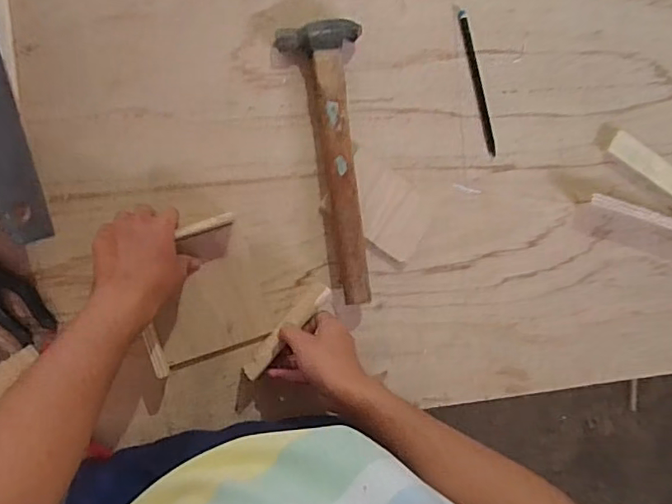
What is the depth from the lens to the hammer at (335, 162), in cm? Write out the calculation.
Opposite edges: (333, 18), (344, 304)
Physical size parallel to the image plane ≈ 31.8 cm
Size in the image = √((344 - 333)² + (304 - 18)²) = 286 px
Focal length ≈ 550 px
Distance = focal length · physical size / size in the image = 550 · 31.8 / 286 = 61.2 cm
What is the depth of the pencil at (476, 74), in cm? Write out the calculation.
Opposite edges: (460, 8), (493, 158)
Physical size parallel to the image plane ≈ 17.9 cm
Size in the image = √((493 - 460)² + (158 - 8)²) = 154 px
Distance = focal length · physical size / size in the image = 550 · 17.9 / 154 = 63.9 cm
